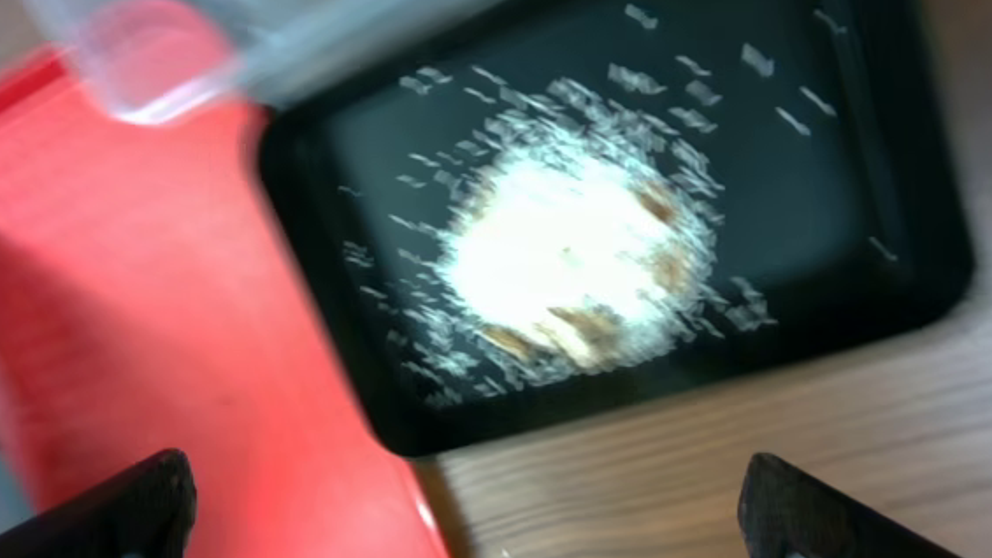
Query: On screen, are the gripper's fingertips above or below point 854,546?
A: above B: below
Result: A
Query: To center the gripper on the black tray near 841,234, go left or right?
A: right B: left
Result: A
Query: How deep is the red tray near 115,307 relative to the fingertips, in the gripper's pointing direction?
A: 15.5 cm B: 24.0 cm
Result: B
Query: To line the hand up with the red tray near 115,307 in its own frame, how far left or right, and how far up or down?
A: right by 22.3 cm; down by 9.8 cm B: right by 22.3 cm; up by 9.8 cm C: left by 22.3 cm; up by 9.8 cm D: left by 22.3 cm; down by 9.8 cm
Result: D
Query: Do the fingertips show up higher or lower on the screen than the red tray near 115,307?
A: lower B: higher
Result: A
